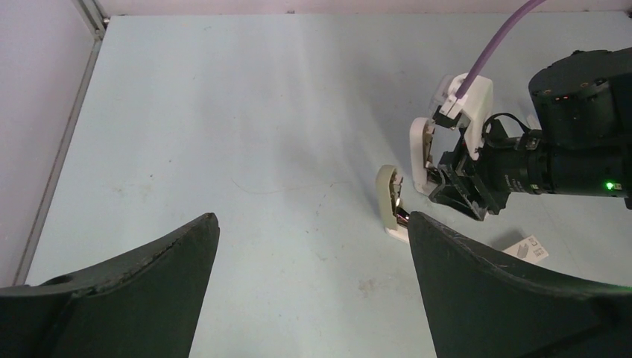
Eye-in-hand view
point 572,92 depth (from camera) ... 22.6 centimetres
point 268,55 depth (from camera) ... 57.1 centimetres
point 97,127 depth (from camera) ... 47.1 centimetres
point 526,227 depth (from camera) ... 43.8 centimetres
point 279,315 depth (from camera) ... 36.2 centimetres
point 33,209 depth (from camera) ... 43.7 centimetres
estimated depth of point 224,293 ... 36.9 centimetres
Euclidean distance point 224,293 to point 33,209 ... 30.5 centimetres
